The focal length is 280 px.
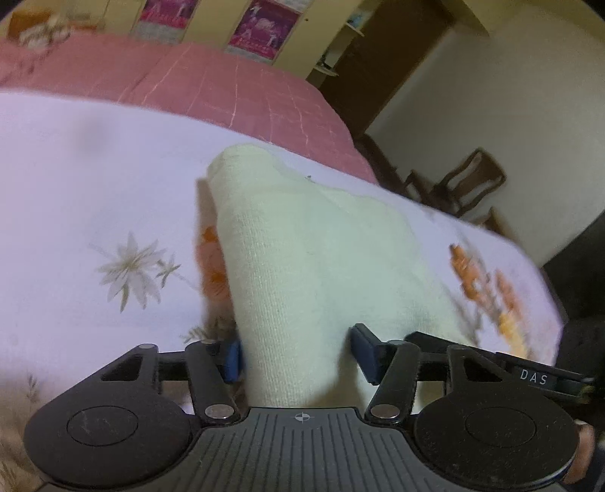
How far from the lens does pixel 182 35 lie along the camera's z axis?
141.1 cm

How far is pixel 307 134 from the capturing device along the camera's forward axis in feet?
3.400

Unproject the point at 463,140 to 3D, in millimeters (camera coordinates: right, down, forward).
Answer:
(1460, -1104, 2120)

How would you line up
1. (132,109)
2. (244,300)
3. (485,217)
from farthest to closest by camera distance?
(485,217), (132,109), (244,300)

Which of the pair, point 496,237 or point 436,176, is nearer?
point 496,237

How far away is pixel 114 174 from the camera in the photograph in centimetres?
15.5

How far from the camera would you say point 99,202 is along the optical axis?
0.139 metres

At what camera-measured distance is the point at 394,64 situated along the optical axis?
237.0cm

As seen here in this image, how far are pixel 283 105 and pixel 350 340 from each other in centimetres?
121.1

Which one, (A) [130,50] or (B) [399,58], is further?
(B) [399,58]

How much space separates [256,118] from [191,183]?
833 millimetres

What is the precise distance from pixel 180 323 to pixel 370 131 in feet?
11.492

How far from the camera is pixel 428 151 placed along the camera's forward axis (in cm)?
246.2

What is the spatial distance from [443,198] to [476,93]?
1134 millimetres

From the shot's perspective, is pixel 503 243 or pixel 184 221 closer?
pixel 184 221

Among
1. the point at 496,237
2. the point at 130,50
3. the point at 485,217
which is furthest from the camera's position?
the point at 485,217

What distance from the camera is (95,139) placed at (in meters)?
0.158

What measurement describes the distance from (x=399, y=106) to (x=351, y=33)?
41.70 inches

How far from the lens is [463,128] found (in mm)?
2108

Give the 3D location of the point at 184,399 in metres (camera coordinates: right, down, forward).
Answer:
(-0.055, 0.064, 0.114)

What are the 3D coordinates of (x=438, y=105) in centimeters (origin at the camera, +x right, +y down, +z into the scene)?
(136.3, -158.2, 232.6)

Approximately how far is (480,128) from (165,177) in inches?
105.83

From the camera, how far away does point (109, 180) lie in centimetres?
15.1
